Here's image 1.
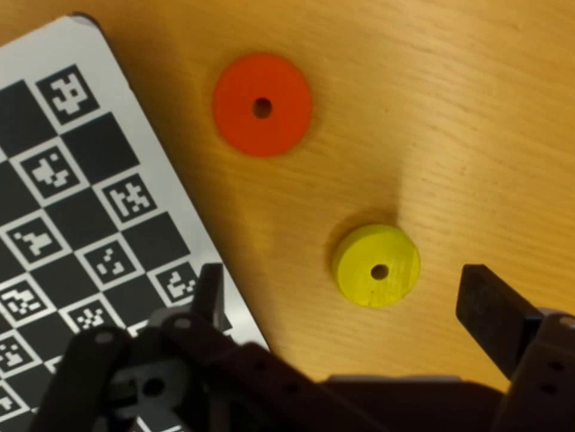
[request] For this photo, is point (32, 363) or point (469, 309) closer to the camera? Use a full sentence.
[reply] Of point (32, 363) and point (469, 309), the one in front from the camera's view is point (469, 309).
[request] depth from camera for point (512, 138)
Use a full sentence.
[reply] Point (512, 138) lies at roughly 0.187 meters from the camera.
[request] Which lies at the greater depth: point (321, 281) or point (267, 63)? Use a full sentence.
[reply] Looking at point (321, 281) and point (267, 63), the one further back is point (321, 281).
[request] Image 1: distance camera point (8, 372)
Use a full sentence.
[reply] The camera is separated from point (8, 372) by 0.182 meters.
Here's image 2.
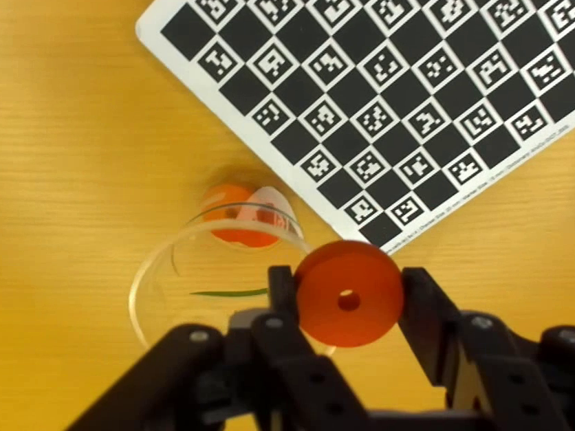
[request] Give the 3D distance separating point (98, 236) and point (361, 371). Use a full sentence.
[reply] The straight-line distance between point (98, 236) and point (361, 371) is 0.216 meters.
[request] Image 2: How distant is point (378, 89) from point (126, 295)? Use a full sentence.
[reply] The straight-line distance between point (126, 295) and point (378, 89) is 0.216 meters.
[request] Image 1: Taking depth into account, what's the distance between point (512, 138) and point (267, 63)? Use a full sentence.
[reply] Point (512, 138) and point (267, 63) are 0.107 meters apart.
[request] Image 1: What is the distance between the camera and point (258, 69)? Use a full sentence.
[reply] The distance from the camera to point (258, 69) is 0.156 meters.
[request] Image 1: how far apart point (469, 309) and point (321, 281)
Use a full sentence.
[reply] The distance of point (469, 309) from point (321, 281) is about 0.065 meters.
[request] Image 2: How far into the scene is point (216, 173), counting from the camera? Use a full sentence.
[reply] Along the camera's viewing axis, point (216, 173) is 0.306 meters out.
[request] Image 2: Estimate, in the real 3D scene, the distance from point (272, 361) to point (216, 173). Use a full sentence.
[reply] Measured point to point, point (272, 361) and point (216, 173) are 0.213 meters apart.
